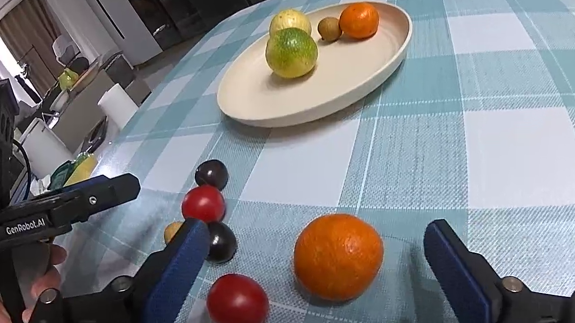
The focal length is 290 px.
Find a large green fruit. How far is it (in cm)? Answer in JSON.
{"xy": [290, 51], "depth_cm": 26.4}
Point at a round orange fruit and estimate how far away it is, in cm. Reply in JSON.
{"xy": [338, 252], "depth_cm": 12.2}
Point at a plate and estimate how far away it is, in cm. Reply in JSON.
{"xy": [351, 68], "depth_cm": 27.2}
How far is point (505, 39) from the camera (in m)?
0.222
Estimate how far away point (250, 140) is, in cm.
26.2
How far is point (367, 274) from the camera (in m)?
0.123
